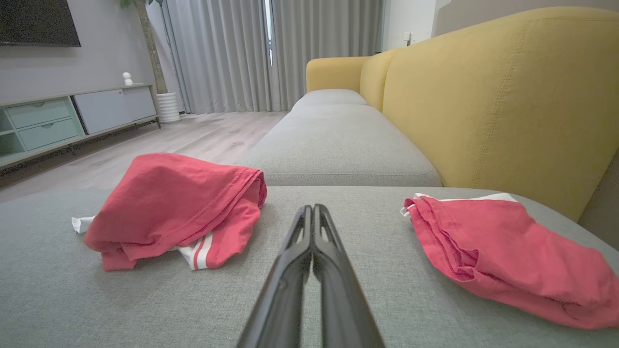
Now determine: the backrest or the garment, which is farther from the camera?
The backrest.
Next, the distance between the garment and the backrest.
59.8 cm.
How broad is the garment?
10.9 cm.
What's the range from the camera to the cabinet?
166.8 cm.
